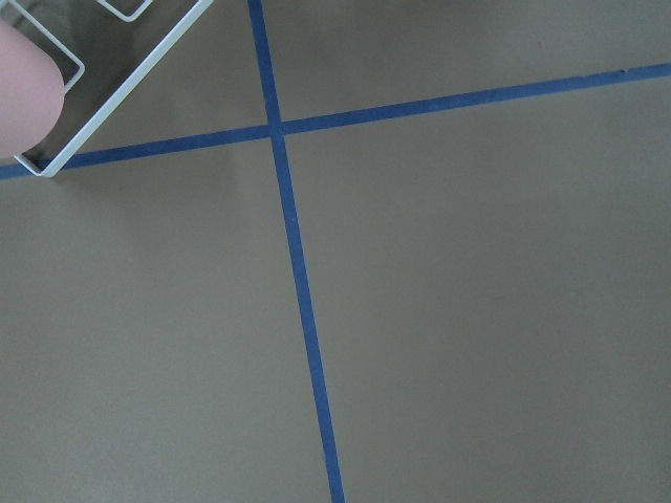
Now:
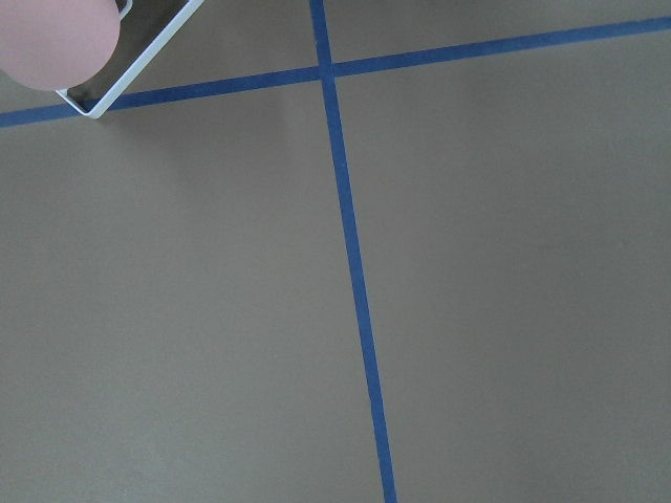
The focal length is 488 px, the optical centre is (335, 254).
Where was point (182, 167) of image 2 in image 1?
[135, 223]
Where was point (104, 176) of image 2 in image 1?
[58, 233]
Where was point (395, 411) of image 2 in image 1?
[350, 463]
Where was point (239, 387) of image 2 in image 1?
[193, 440]
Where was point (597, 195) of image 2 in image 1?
[546, 246]
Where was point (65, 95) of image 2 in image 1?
[19, 157]
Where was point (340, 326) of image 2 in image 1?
[293, 378]
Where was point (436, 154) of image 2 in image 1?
[385, 208]
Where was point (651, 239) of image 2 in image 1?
[602, 289]
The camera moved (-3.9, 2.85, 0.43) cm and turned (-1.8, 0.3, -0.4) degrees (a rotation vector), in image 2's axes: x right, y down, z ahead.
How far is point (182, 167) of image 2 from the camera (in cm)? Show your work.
Match in image 1: (135, 223)
Lens distortion: small
Corrected for the turn = (135, 223) rotated by (1.8, -0.3, 0.4) degrees = (132, 206)
Shift in x = 132 − 182 = -50 px
Pixels from centre = 132 − 335 = -203 px
Depth = (focal length × move right − pixels from centre × move ahead) ÷ shift = (488 × (-3.9) − (-203) × 0.43) ÷ (-50) = (-1903.2 − (-87.29)) ÷ (-50) = -1815.91 ÷ (-50) = 36.3 cm
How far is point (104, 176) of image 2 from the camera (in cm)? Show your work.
Match in image 1: (58, 233)
Lens distortion: small
Corrected for the turn = (58, 233) rotated by (1.8, -0.3, 0.4) degrees = (54, 216)
Shift in x = 54 − 104 = -50 px
Pixels from centre = 54 − 335 = -281 px
Depth = (focal length × move right − pixels from centre × move ahead) ÷ shift = (488 × (-3.9) − (-281) × 0.43) ÷ (-50) = (-1903.2 − (-120.83)) ÷ (-50) = -1782.37 ÷ (-50) = 35.6 cm
